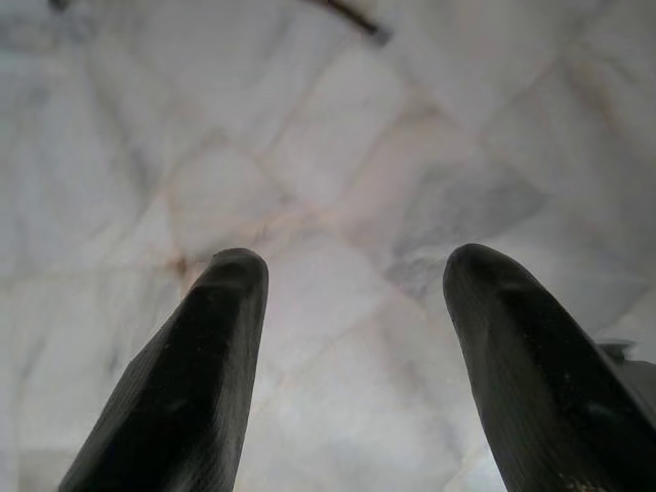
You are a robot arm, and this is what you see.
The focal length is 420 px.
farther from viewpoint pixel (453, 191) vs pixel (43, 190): Pixel (43, 190)
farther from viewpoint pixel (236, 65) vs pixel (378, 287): Pixel (236, 65)
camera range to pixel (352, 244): 656 mm
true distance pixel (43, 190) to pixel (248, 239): 441 mm
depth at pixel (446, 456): 610 mm
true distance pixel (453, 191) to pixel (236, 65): 449 mm
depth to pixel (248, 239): 700 mm
